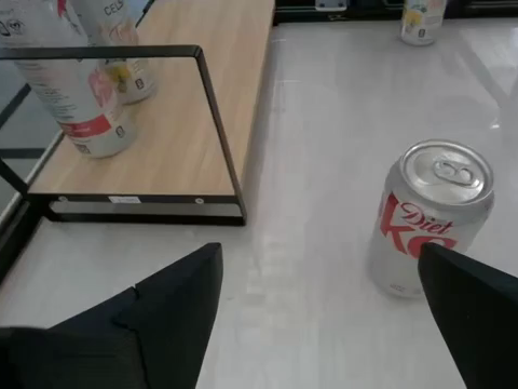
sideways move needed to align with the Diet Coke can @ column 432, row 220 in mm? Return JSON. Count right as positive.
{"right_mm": 74}
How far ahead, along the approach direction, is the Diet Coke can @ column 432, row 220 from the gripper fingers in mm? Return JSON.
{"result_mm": 93}
